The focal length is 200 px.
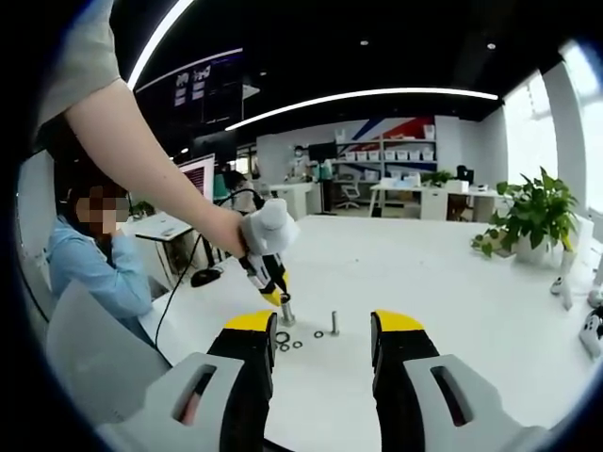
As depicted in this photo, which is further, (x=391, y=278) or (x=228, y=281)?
(x=228, y=281)

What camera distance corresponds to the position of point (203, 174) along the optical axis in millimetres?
726

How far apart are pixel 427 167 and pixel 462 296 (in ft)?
17.356

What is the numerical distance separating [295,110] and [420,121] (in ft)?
12.767

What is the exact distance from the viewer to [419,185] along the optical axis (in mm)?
3083

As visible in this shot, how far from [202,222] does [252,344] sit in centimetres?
23.5

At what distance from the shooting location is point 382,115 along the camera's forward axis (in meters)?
5.027

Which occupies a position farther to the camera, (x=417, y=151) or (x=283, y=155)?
(x=283, y=155)

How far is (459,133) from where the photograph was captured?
4.041m

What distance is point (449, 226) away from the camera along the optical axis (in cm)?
94.2

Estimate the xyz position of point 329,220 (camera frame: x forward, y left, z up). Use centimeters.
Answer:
(122.8, -7.0, 2.6)

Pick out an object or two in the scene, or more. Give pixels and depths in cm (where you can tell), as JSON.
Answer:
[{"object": "leafy green plant", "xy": [532, 217]}, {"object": "stud", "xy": [334, 323], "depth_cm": 34.9}, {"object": "table", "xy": [471, 312], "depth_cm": 32.9}, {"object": "rings", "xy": [296, 345]}]

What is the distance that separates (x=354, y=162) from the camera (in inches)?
220.10

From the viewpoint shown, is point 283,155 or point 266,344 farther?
point 283,155

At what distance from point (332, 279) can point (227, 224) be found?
37.9 centimetres

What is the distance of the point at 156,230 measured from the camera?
1.953ft

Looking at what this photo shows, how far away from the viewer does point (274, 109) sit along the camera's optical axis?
13.919 feet

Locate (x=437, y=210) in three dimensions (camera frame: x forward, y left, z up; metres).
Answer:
(2.647, -1.831, 0.224)
